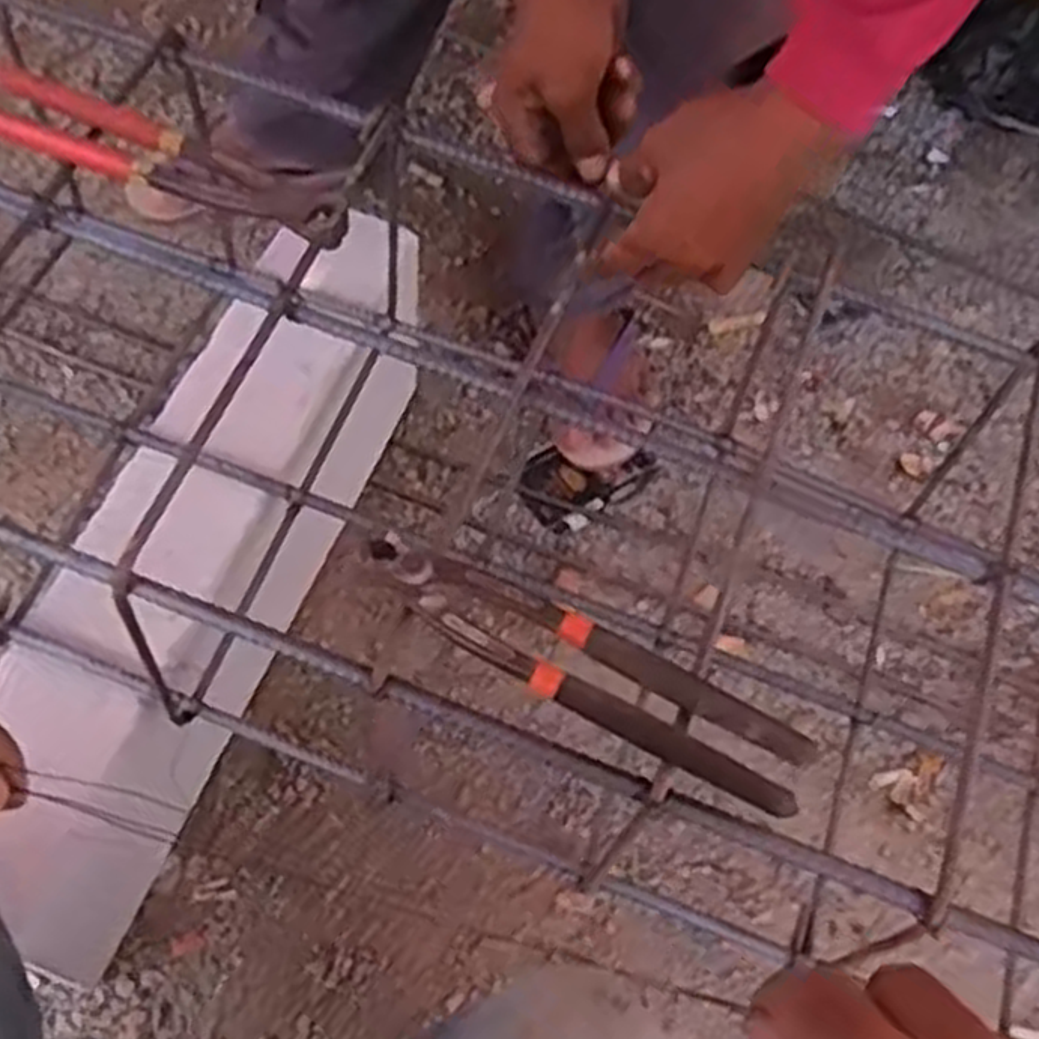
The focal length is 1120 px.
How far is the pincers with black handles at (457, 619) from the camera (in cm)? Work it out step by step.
Edges: (370, 538), (806, 764)
True span ≈ 21.8 cm
Span in pixels = √((806 - 370)² + (764 - 538)²) = 491 px
Depth = focal length · true span / span in pixels = 1120 · 21.8 / 491 = 49.7 cm
